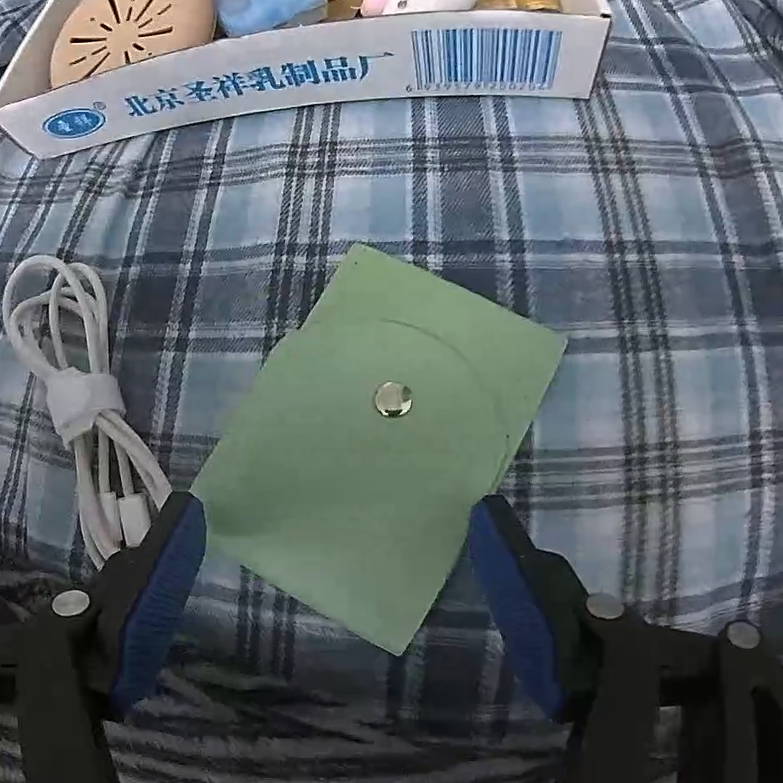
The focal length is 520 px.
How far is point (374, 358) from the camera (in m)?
0.142
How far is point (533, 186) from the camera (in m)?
0.149
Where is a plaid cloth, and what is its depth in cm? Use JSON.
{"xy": [671, 246], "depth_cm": 13.4}
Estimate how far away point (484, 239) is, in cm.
14.8
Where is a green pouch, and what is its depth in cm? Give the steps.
Position in the image: (377, 439)
Opposite edges: (285, 593), (455, 285)
Size in the image = √((455 - 285)² + (593 - 285)²) = 352 px
Physical size ≈ 9.8 cm
Distance from the camera = focal length · physical size / size in the image = 520 · 9.8 / 352 = 14.5 cm
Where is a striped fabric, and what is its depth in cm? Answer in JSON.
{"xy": [335, 759], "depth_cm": 9.4}
